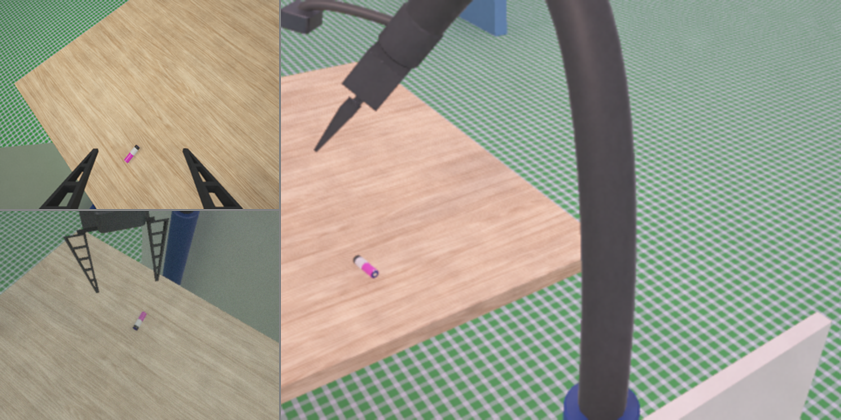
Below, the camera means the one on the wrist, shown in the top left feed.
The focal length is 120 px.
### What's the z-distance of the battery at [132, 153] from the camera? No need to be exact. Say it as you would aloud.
thirteen inches

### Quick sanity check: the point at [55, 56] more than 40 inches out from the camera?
nope

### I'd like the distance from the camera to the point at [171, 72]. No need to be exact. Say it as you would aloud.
fifteen inches

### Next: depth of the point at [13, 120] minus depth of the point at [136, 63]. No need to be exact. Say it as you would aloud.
thirty inches

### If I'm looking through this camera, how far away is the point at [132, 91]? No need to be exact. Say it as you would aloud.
fifteen inches

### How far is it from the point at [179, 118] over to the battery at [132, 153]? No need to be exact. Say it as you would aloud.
seven inches

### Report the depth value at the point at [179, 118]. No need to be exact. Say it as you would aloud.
fourteen inches

